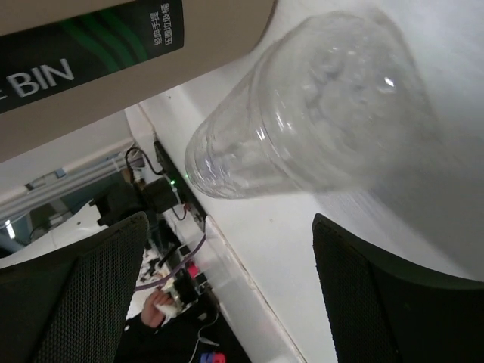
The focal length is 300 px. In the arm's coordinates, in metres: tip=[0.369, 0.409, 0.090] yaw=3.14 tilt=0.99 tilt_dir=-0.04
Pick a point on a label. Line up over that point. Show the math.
Label: at (49, 60)
Spot straight below the gripper: (335, 164)
Offset right in the picture ≈ -0.048 m
Offset up in the picture ≈ 0.074 m
Picture right, in the arm's axes = (cos(yaw), sin(yaw)) = (cos(3.14), sin(3.14)) = (-1.000, 0.002)
Picture up, in the arm's axes = (-sin(yaw), cos(yaw)) = (-0.002, -1.000)
Move = offset right × picture right + offset up × picture up = -0.048 × (-1.000, 0.002) + 0.074 × (-0.002, -1.000) = (0.048, -0.074) m
New position = tip + move = (0.369, 0.409) + (0.048, -0.074) = (0.417, 0.335) m
Length of the move = √(0.048² + (-0.074)²) = 0.088 m
Already lined up (within 0.02 m)? 0.088 ≥ 0.02, so no
